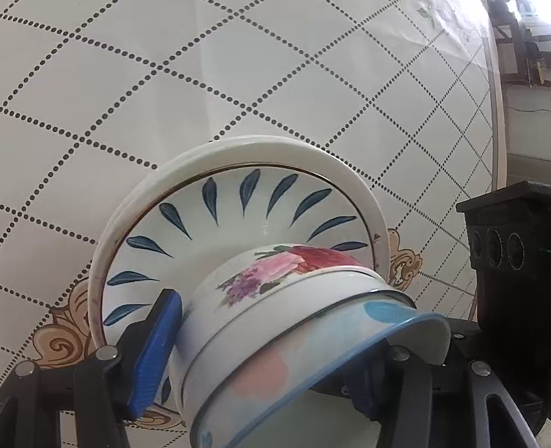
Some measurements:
- how far away is the white cloth at (105, 57) from the camera in this shot
[A] 4.4 cm
[B] 13.0 cm
[C] 7.6 cm
[D] 22.3 cm
- B
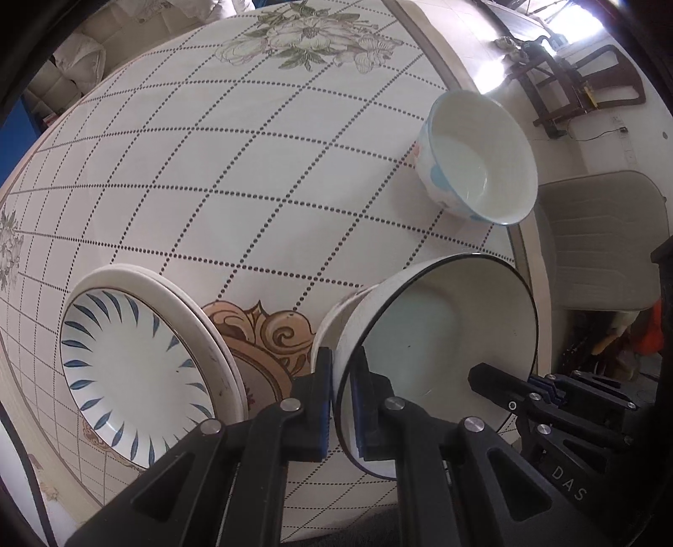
- how far away is the round table at (236, 168) from the camera in this shot
[A] 8.9 cm
[B] 4.3 cm
[C] 2.1 cm
[D] 18.0 cm
- D
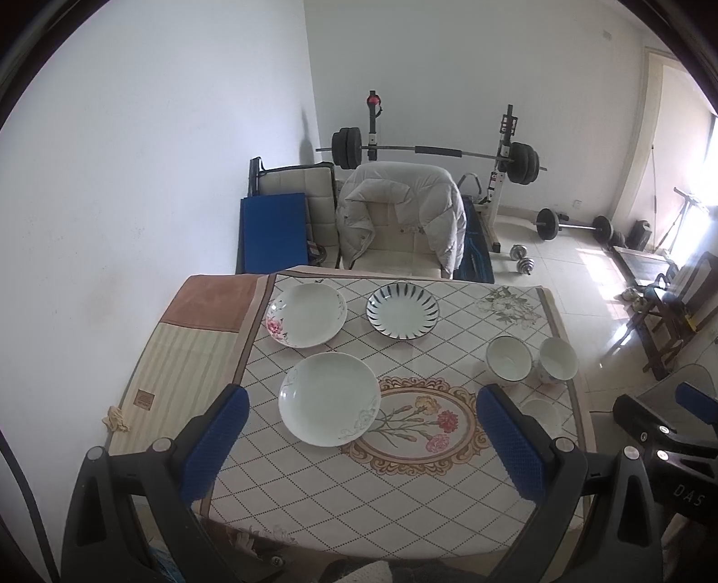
- how far away is the blue mat at (274, 232) from the camera in this shot
[A] 117.7 cm
[B] 37.5 cm
[C] 66.5 cm
- A
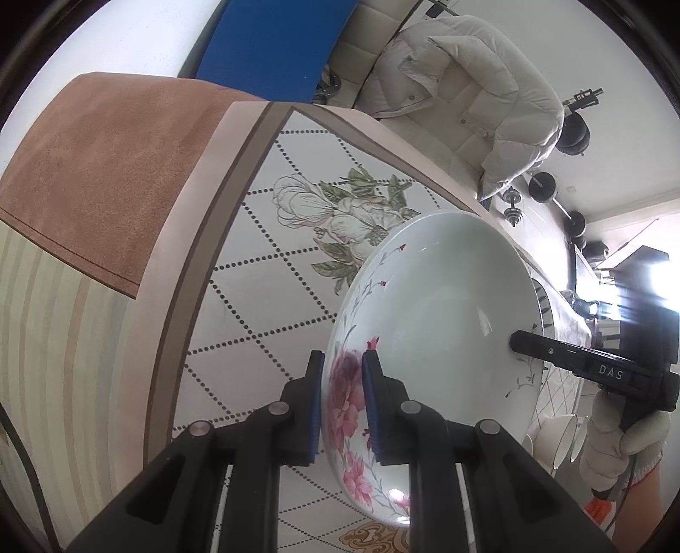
- how far away is the tablecloth at (264, 264) from the camera in this shot
[A] 19.5 cm
[B] 39.2 cm
- A
